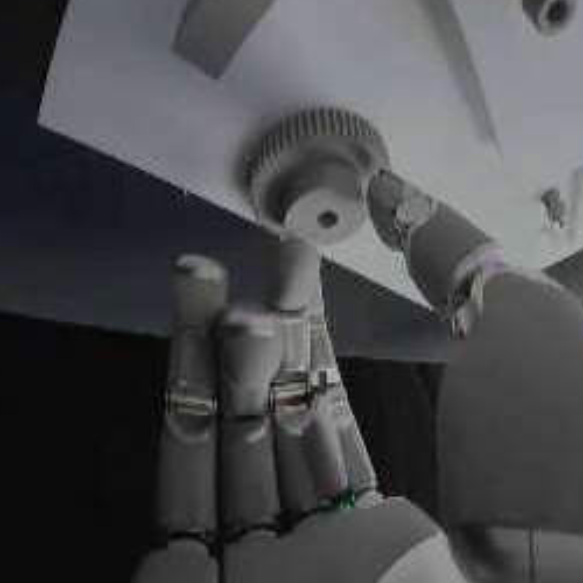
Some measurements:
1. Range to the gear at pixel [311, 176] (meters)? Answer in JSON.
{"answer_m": 0.112}
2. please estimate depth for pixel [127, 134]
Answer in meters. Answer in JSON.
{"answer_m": 0.103}
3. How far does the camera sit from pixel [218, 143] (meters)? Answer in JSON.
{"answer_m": 0.115}
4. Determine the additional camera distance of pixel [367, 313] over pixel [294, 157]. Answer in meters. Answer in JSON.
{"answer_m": 0.192}
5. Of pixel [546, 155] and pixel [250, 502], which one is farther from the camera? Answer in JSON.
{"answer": "pixel [546, 155]"}
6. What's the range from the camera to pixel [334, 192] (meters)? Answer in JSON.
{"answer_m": 0.115}
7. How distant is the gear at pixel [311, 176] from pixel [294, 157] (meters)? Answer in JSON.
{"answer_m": 0.008}
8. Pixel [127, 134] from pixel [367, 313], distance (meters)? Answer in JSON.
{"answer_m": 0.249}
